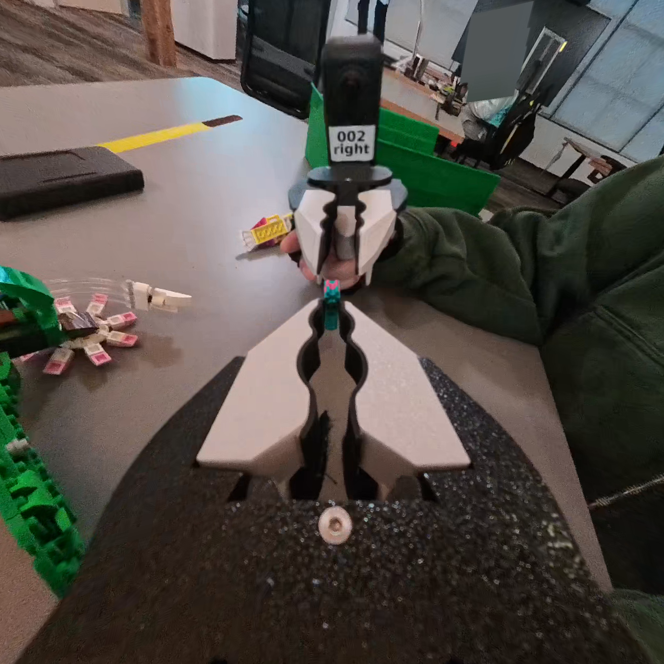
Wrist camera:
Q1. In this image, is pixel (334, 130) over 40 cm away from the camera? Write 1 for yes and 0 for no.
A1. 0

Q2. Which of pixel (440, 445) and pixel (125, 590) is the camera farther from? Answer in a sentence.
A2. Ranking pixel (440, 445) and pixel (125, 590) by depth, the farther comes out as pixel (440, 445).

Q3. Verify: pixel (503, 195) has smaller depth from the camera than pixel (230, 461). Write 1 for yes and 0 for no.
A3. 0

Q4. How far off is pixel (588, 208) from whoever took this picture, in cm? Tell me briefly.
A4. Pixel (588, 208) sits 31.0 cm from the camera.

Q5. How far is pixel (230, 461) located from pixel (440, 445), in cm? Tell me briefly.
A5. The distance separating pixel (230, 461) and pixel (440, 445) is roughly 5.0 cm.

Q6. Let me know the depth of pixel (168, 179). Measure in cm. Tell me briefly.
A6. Pixel (168, 179) appears at a camera distance of 34.1 cm.

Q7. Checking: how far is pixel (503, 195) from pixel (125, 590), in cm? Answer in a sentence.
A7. Measured point to point, pixel (503, 195) and pixel (125, 590) are 451.2 cm apart.

